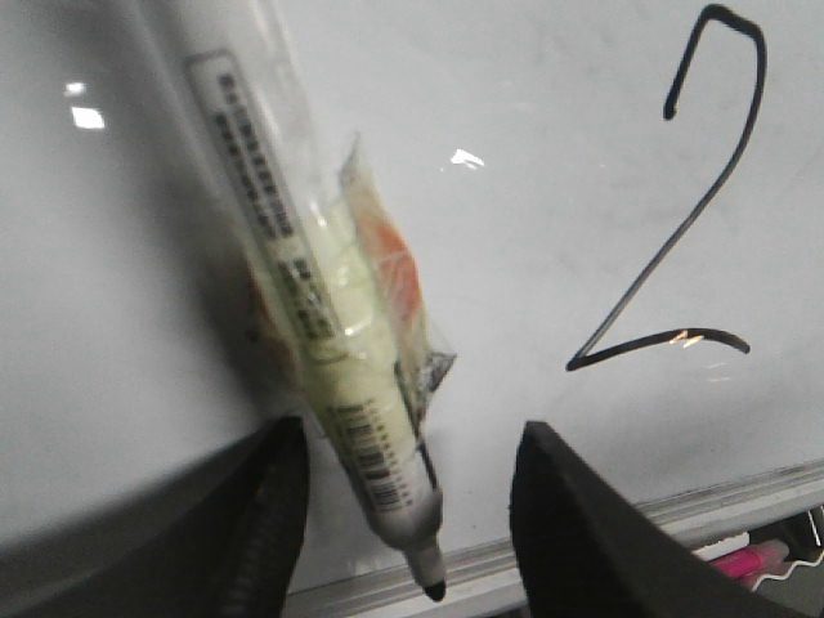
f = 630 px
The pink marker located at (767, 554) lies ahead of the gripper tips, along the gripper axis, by 24.7 cm.
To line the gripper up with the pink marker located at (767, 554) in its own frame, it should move 24.8 cm to the right and 25.7 cm down.
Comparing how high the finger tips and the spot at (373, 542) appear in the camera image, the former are higher.
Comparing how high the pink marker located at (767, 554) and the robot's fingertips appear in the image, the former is lower.
